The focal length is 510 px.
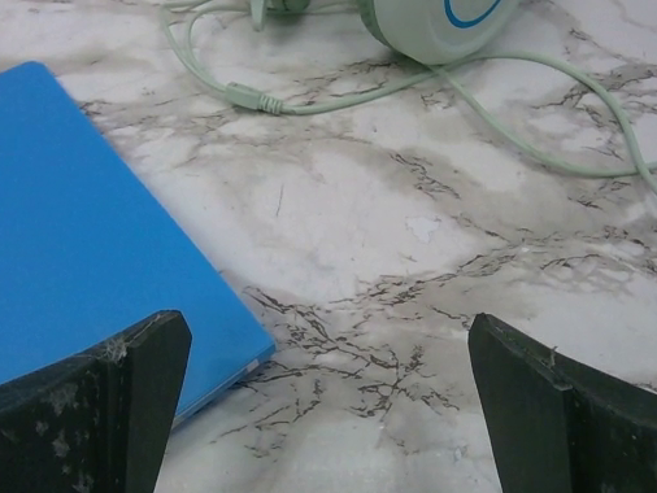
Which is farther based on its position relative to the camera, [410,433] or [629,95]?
[629,95]

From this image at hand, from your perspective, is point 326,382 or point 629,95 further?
point 629,95

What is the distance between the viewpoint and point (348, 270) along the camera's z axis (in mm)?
226

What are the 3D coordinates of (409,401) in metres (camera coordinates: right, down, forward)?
(0.032, 0.060, 0.195)

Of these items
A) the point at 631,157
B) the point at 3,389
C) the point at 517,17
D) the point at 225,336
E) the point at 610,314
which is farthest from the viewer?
the point at 517,17

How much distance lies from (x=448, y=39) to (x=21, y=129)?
22.2cm

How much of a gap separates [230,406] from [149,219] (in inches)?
3.35

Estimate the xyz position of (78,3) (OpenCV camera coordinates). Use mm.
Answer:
(-156, -152, 322)

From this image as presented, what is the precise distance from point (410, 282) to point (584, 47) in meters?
0.210

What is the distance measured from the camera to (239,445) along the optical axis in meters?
0.185

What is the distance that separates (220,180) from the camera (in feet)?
0.823

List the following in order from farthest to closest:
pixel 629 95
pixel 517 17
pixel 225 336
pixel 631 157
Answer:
pixel 517 17 > pixel 629 95 > pixel 631 157 > pixel 225 336

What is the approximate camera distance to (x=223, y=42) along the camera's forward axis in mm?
307

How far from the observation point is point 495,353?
0.123m

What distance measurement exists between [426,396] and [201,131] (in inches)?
6.79

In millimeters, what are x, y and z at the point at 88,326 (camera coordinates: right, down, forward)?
(-89, 30, 189)

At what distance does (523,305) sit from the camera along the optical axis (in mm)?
219

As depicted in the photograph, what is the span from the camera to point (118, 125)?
0.268 m

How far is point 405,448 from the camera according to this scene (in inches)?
7.33

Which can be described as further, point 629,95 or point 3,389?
point 629,95

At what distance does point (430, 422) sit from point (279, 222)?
11.0cm

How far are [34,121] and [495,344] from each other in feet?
0.814

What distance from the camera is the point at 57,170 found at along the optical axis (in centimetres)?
23.8
